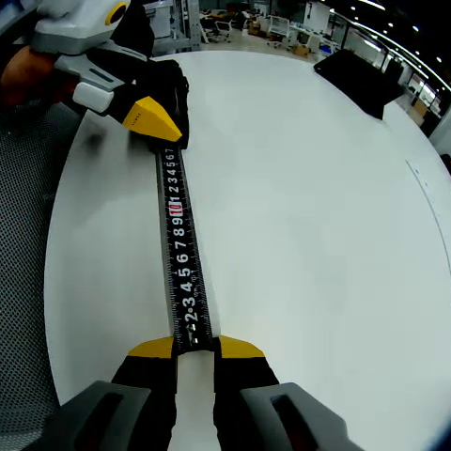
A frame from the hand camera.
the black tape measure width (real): 22 mm
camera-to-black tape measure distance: 120 mm
